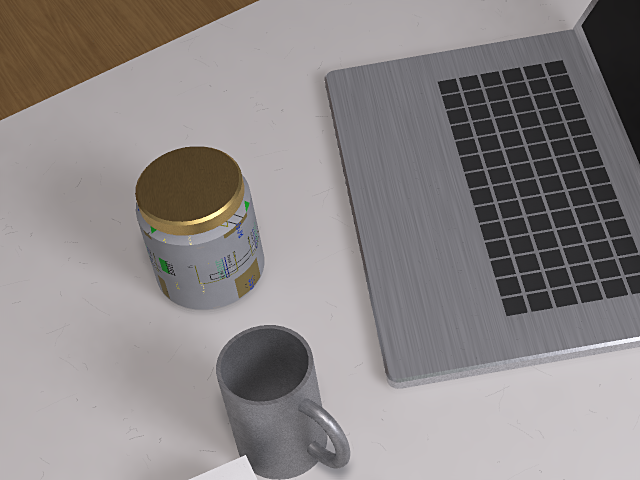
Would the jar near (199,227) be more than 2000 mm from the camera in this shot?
no
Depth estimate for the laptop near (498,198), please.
1056 mm
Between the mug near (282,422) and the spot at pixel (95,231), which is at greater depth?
the spot at pixel (95,231)
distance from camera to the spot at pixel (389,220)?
1054 mm
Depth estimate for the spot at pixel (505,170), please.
1075 mm
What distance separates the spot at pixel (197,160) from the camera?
992 mm
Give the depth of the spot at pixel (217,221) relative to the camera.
960 mm
